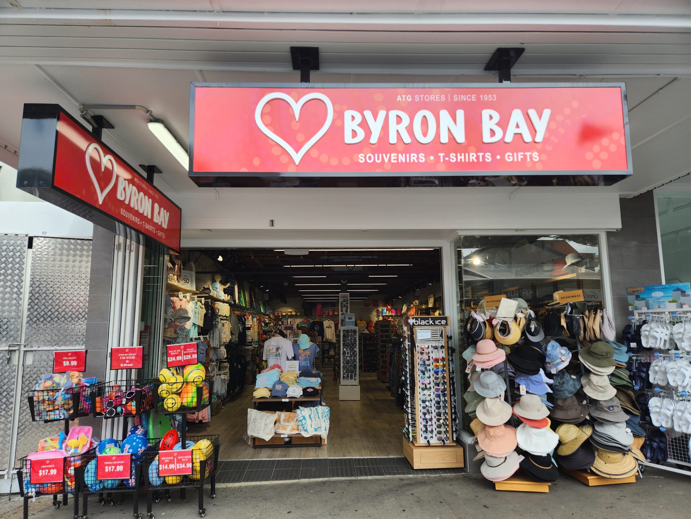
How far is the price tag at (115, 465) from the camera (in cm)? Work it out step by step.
Opposite edges: (97, 466), (130, 466)
True span ≈ 30.2 cm
Span in pixels = 130 − 97 = 33 px
Focal length ≈ 460 px
Distance from the camera = focal length × true span ÷ span in pixels = 460 × 30.2 ÷ 33 = 421.0 cm
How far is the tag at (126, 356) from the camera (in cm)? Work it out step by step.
Opposite edges: (110, 358), (142, 358)
True span ≈ 31.5 cm
Span in pixels = 142 − 110 = 32 px
Distance from the camera = focal length × true span ÷ span in pixels = 460 × 31.5 ÷ 32 = 452.8 cm
